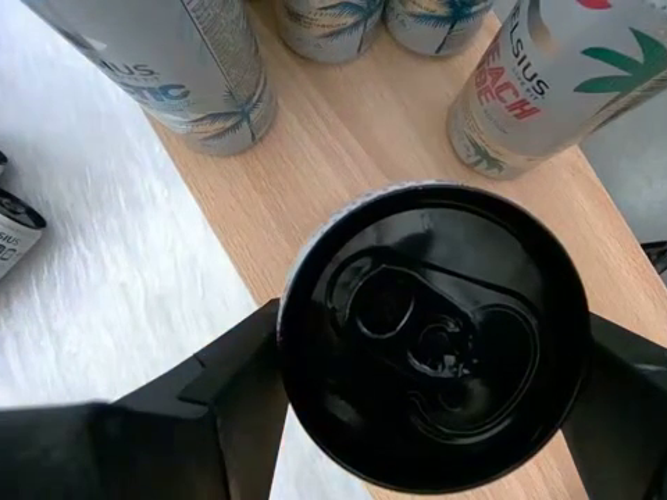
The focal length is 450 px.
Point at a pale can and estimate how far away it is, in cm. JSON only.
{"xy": [328, 28], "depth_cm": 20.7}
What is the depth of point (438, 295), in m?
0.09
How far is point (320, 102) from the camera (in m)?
0.24
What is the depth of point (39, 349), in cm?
35.8
